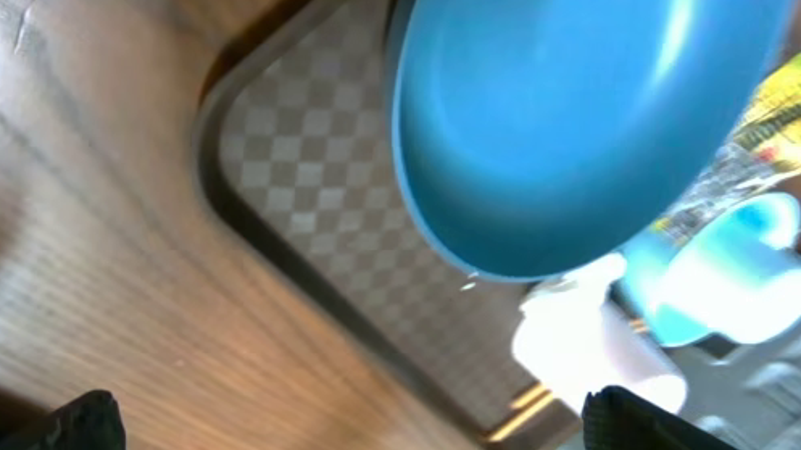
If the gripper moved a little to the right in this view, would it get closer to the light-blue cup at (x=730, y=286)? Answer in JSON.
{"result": "yes"}
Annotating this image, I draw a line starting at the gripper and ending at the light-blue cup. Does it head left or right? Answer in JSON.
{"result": "right"}
